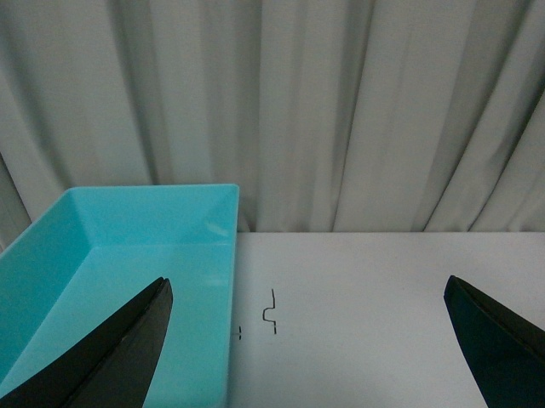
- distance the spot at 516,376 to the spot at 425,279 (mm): 439
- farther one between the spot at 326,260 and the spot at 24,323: spot at 326,260
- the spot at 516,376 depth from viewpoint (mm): 75
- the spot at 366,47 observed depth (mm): 409
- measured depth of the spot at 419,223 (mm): 566
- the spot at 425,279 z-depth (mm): 478
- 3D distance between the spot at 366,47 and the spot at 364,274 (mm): 300
